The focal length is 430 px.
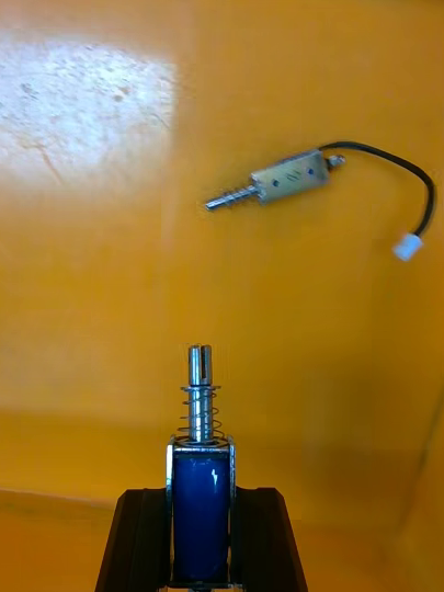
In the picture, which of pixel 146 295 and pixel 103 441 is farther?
pixel 103 441

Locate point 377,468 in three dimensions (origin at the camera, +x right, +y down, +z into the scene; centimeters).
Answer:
(8.6, 9.5, 23.9)

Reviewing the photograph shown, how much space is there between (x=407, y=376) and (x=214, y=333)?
10.2 centimetres

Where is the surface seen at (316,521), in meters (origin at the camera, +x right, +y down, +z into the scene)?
(0.054, 0.129, 0.246)

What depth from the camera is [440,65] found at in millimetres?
186

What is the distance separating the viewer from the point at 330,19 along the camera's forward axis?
7.08 inches

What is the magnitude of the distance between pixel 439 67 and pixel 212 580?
208 millimetres

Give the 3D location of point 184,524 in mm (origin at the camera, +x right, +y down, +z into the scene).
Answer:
(-8, 51, 94)

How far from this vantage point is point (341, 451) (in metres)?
0.23

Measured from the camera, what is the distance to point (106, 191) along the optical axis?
194 millimetres

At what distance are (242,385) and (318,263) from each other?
72 millimetres

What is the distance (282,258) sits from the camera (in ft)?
0.68

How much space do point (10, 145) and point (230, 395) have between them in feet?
0.52

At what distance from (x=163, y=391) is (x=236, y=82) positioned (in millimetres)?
150

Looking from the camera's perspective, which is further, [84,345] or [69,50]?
[84,345]

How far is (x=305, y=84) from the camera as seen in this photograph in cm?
18.6

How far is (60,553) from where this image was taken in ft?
0.68

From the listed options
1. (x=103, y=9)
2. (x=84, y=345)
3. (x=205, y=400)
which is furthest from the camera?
(x=84, y=345)

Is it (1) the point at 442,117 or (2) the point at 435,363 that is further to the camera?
(2) the point at 435,363

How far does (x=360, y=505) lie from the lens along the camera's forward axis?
24.5cm

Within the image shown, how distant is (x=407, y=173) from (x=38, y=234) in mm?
171

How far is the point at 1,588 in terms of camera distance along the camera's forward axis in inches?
7.35

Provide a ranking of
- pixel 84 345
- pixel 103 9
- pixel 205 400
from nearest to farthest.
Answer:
1. pixel 205 400
2. pixel 103 9
3. pixel 84 345
